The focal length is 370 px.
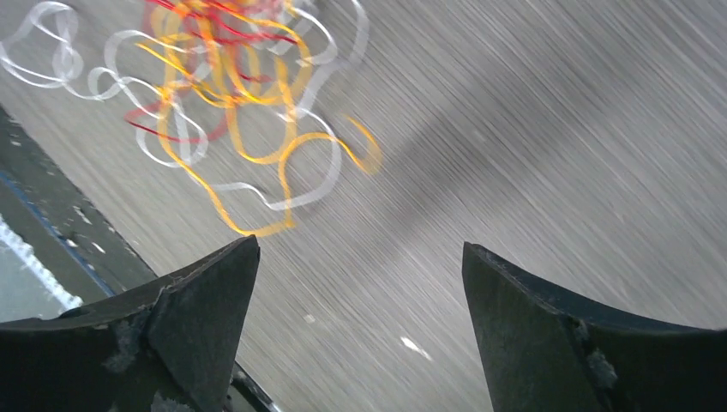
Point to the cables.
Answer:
(231, 86)

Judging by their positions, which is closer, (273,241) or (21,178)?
(273,241)

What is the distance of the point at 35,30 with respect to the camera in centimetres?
31.5

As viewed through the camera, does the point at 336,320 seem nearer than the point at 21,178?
Yes

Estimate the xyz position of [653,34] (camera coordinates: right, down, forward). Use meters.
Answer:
(0.155, -0.093, 0.198)

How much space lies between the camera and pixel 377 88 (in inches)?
9.70

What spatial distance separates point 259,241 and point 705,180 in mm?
298

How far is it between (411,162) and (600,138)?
113 millimetres

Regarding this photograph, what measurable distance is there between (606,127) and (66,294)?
1.659ft

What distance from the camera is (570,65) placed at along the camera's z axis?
0.212 m

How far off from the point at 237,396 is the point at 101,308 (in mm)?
313

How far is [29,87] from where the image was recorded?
33.3 cm

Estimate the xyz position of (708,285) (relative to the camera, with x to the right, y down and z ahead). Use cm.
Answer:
(20.5, 4.7, 22.0)

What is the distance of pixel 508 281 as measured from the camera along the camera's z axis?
10.2 centimetres

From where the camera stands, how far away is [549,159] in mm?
227

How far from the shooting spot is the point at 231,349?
0.410 feet

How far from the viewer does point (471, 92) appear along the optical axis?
23.1 centimetres
